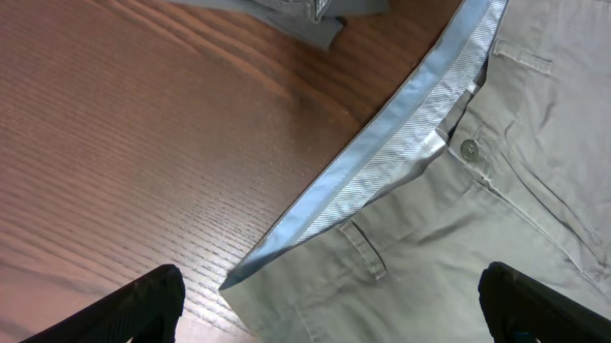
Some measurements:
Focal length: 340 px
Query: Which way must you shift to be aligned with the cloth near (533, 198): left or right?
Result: Right.
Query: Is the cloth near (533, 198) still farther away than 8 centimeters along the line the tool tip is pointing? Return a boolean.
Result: True
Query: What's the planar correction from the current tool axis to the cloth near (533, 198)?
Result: 16.7 centimeters to the right / 7.6 centimeters down.
